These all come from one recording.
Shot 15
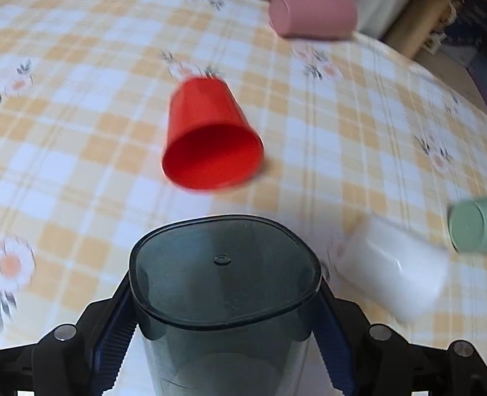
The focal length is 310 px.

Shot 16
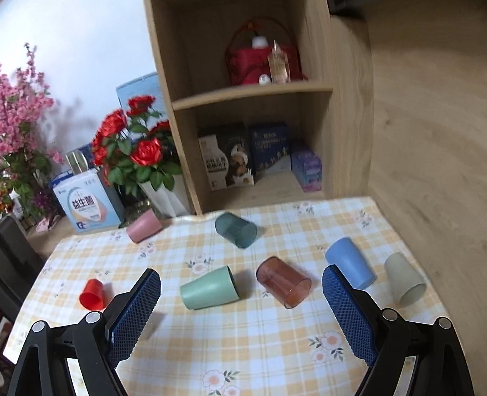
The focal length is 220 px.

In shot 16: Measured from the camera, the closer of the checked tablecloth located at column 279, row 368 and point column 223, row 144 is the checked tablecloth located at column 279, row 368.
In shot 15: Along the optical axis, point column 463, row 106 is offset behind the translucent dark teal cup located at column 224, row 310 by 0.34 m.
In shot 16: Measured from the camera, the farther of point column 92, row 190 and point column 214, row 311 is point column 92, row 190.
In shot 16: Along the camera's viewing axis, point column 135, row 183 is 0.57 m out.
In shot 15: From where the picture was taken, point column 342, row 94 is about 0.32 m away.
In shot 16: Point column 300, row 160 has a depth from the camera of 0.74 m.
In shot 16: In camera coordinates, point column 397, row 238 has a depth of 0.47 m.
